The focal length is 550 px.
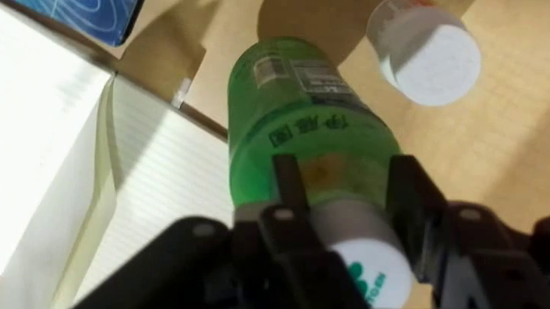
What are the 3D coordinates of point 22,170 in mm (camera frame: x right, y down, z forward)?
(-187, 12, 402)

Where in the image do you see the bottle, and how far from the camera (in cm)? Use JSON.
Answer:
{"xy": [300, 93], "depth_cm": 21.0}

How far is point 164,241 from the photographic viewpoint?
117 millimetres

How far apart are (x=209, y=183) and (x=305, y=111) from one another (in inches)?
8.92

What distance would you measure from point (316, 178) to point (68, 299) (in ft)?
0.591

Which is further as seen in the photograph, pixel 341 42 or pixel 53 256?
pixel 341 42

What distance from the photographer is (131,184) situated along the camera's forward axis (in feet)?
1.333

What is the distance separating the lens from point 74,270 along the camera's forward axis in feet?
0.912

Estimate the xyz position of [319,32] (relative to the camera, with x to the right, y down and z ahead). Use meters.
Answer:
(0.029, -0.082, 0.369)

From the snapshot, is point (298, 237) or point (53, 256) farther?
point (53, 256)

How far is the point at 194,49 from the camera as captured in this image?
0.375 meters

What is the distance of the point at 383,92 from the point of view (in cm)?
38.6

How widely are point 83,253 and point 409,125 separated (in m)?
0.238

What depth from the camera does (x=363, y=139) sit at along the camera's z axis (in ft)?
0.603

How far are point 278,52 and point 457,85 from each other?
0.308 feet

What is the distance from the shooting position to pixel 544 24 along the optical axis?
0.366 meters

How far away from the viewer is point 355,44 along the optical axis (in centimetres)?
37.2

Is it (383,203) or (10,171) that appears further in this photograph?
(10,171)
